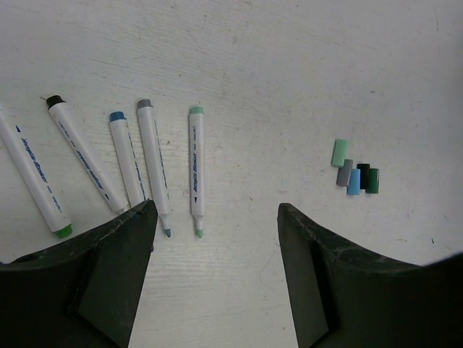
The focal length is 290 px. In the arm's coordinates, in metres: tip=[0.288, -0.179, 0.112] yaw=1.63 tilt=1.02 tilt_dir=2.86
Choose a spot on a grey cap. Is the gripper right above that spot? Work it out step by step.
Grey cap: at (143, 103)
Spot straight below the gripper: (167, 202)
Error right in the picture ≈ -0.020 m
Error up in the picture ≈ 0.077 m
Picture right, in the arm's axes = (cos(yaw), sin(yaw)) = (cos(1.63), sin(1.63)) = (-0.059, 0.998)
Picture up, in the arm's axes = (-sin(yaw), cos(yaw)) = (-0.998, -0.059)
Move = error right * picture right + error up * picture up = -0.020 * (-0.059, 0.998) + 0.077 * (-0.998, -0.059) = (-0.076, -0.025) m
Target = tip + move = (0.288, -0.179) + (-0.076, -0.025) = (0.212, -0.204) m
Length of the move = sqrt((-0.076)^2 + (-0.025)^2) = 0.080 m
Lined up (within 0.02 m)? 0.080 >= 0.02, so no
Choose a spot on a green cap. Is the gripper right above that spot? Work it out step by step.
Green cap: at (65, 232)
Spot straight below the gripper: (167, 202)
Error right in the picture ≈ -0.072 m
Error up in the picture ≈ -0.021 m
Picture right, in the arm's axes = (cos(yaw), sin(yaw)) = (cos(1.63), sin(1.63)) = (-0.059, 0.998)
Picture up, in the arm's axes = (-sin(yaw), cos(yaw)) = (-0.998, -0.059)
Move = error right * picture right + error up * picture up = -0.072 * (-0.059, 0.998) + (-0.021) * (-0.998, -0.059) = (0.025, -0.071) m
Target = tip + move = (0.288, -0.179) + (0.025, -0.071) = (0.313, -0.250) m
Length of the move = sqrt(0.025^2 + (-0.071)^2) = 0.075 m
Lined up (within 0.02 m)? 0.075 >= 0.02, so no
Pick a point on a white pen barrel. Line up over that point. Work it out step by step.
White pen barrel: at (69, 127)
Spot straight below the gripper: (167, 202)
Error right in the picture ≈ -0.071 m
Error up in the picture ≈ 0.053 m
Picture right, in the arm's axes = (cos(yaw), sin(yaw)) = (cos(1.63), sin(1.63)) = (-0.059, 0.998)
Picture up, in the arm's axes = (-sin(yaw), cos(yaw)) = (-0.998, -0.059)
Move = error right * picture right + error up * picture up = -0.071 * (-0.059, 0.998) + 0.053 * (-0.998, -0.059) = (-0.049, -0.074) m
Target = tip + move = (0.288, -0.179) + (-0.049, -0.074) = (0.239, -0.253) m
Length of the move = sqrt((-0.049)^2 + (-0.074)^2) = 0.089 m
Lined up to begin with (within 0.02 m)? 0.089 >= 0.02, so no
